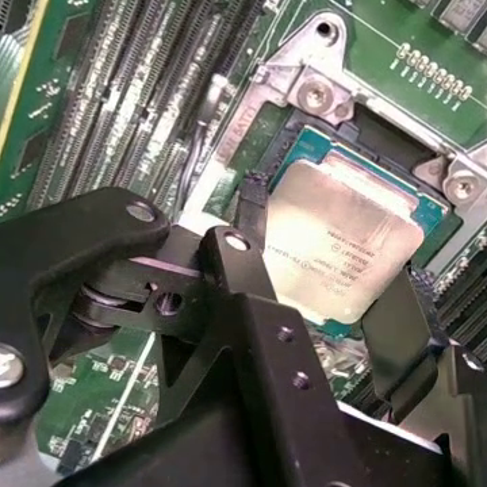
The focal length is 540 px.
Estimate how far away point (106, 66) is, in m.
0.130
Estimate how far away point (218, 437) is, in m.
0.071
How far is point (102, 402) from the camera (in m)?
0.199
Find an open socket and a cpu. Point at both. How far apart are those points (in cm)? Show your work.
Open socket: at (307, 96), depth ≈ 13.0 cm
Cpu: at (344, 226), depth ≈ 14.3 cm
Difference in the image plane ≈ 3.2 cm
Depth difference = 14.3 - 13.0 = 1.3 cm
Total distance = √(difference in the image plane² + depth difference²) = √(3.2² + 1.3²) = 3.5 cm
